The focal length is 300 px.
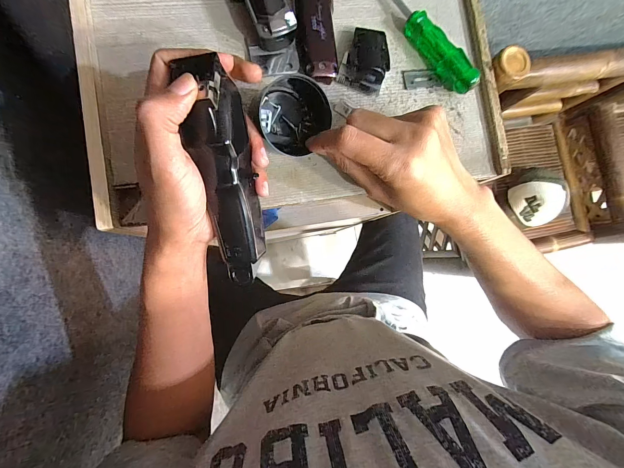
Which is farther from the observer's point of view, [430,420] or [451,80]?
[451,80]

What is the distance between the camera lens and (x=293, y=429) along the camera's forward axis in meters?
0.25

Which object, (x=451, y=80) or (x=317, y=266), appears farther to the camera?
(x=317, y=266)

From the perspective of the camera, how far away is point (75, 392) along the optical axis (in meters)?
0.35

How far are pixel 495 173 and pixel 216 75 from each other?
0.28 meters

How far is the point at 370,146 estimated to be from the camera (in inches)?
8.35

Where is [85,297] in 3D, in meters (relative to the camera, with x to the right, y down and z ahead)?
(-0.303, 0.084, 0.397)

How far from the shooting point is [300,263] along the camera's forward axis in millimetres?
1173

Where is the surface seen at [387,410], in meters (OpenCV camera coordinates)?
(0.063, 0.148, 0.249)

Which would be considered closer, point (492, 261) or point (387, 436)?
point (387, 436)

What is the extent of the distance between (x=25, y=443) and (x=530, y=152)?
4.183 ft

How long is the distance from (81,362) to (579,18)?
40.75 inches

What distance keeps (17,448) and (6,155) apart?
0.28 metres

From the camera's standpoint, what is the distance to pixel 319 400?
28.1cm

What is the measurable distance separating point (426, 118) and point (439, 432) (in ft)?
0.77

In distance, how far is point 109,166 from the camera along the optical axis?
25.8cm

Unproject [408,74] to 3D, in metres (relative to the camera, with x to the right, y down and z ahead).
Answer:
(0.100, -0.165, 0.307)

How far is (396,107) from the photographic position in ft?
1.00

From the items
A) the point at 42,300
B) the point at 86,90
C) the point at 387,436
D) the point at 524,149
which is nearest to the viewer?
the point at 387,436

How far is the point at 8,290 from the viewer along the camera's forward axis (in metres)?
0.29

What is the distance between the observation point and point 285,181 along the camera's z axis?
0.29 metres

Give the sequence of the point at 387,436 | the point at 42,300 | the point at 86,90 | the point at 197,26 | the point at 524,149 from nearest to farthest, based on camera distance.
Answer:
the point at 387,436 < the point at 86,90 < the point at 197,26 < the point at 42,300 < the point at 524,149

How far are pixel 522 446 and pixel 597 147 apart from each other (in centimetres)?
106.7
